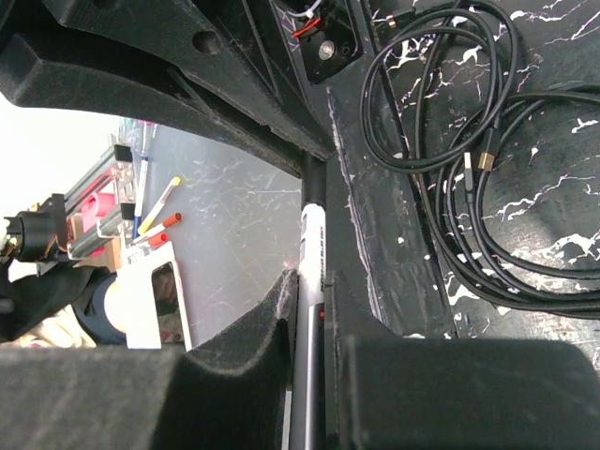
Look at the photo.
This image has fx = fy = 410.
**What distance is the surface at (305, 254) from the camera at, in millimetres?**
~152 mm.

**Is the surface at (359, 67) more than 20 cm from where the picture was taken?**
Yes.

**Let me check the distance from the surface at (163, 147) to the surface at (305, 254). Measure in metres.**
~0.576 m.

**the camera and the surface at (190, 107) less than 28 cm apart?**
Yes.

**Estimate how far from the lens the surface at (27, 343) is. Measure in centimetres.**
~81.4 cm.

